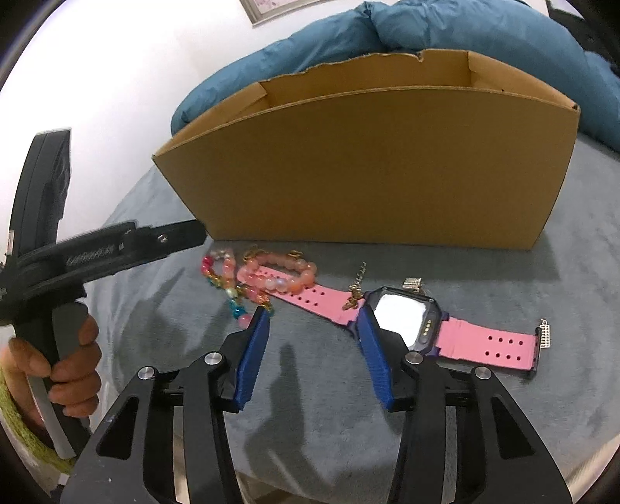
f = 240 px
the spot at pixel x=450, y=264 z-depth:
13.8 cm.
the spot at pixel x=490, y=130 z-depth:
7.4 cm.
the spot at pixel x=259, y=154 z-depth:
12.6 cm.
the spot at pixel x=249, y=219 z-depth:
18.4 cm.
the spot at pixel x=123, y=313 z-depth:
20.1 cm.
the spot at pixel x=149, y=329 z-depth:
18.0 cm.
